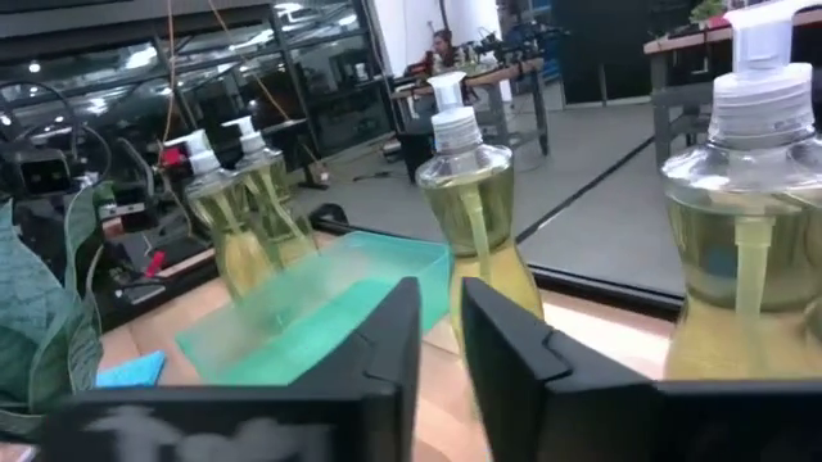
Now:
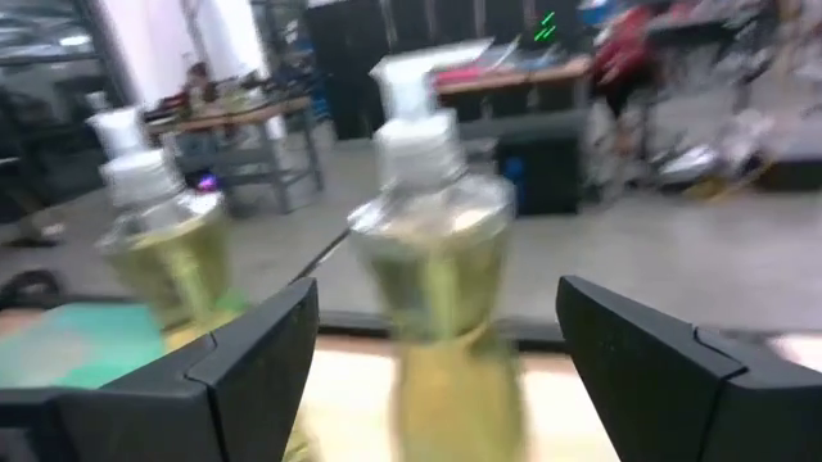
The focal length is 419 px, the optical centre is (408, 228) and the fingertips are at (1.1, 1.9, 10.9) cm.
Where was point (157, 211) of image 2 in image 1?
[464, 157]
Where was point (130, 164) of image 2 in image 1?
[450, 118]
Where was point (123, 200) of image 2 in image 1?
[441, 147]
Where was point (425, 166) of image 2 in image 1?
[776, 116]
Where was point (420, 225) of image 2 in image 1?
[752, 179]
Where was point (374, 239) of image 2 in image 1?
[692, 190]
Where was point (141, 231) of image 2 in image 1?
[451, 173]
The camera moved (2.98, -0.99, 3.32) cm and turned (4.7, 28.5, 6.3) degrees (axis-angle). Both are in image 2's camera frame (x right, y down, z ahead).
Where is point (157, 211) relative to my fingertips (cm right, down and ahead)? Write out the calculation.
Match in image 1: (464, 157)
Lens distortion: small
Without the rotation = (464, 157) rotated by (-4.7, -28.5, -6.3) degrees = (242, 195)
Shift in x = 242 − 157 = 85 px
Pixels from centre = 242 − 408 = -166 px
Depth = (focal length × move right − pixels from centre × move ahead) / shift = (419 × 2.98 − (-166) × 3.32) / 85 = (1248.62 − (-551.12)) / 85 = 1799.74 / 85 = 21.2 cm
Right of the camera = (x − centre x) × depth / focal length = (157 − 408) × 21.2 / 419 = -12.7 cm
Down from the camera = (y − centre y) × depth / focal length = (211 − 228) × 21.2 / 419 = -0.9 cm
From the fingertips = (right, down, depth) − fingertips = (-12.7, -0.9, 21.2) − (1.1, 1.9, 10.9) = (-13.8, -2.8, 10.3) cm
Between the fingers? no
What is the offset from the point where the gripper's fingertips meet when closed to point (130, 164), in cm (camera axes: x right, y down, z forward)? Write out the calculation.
Match in image 1: (450, 118)
Lens distortion: small
Without the rotation = (450, 118) rotated by (-4.7, -28.5, -6.3) degrees = (222, 155)
Shift in x = 222 − 130 = 92 px
Pixels from centre = 222 − 408 = -186 px
Depth = (focal length × move right − pixels from centre × move ahead) / shift = (419 × 2.98 − (-186) × 3.32) / 92 = (1248.62 − (-617.52)) / 92 = 1866.14 / 92 = 20.3 cm
Right of the camera = (x − centre x) × depth / focal length = (130 − 408) × 20.3 / 419 = -13.5 cm
Down from the camera = (y − centre y) × depth / focal length = (164 − 228) × 20.3 / 419 = -3.1 cm
From the fingertips = (right, down, depth) − fingertips = (-13.5, -3.1, 20.3) − (1.1, 1.9, 10.9) = (-14.6, -5.0, 9.4) cm
Between the fingers? no
